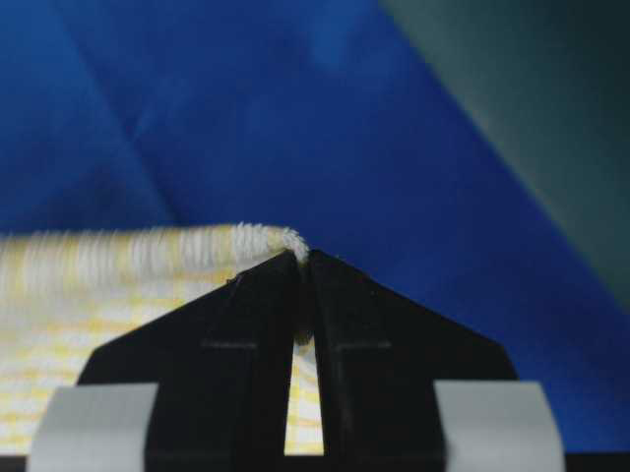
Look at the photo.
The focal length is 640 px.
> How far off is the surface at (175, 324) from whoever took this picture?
9.7 cm
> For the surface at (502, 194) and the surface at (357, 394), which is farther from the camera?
the surface at (502, 194)
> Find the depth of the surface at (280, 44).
33.8 cm
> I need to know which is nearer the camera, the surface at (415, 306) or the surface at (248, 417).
the surface at (248, 417)
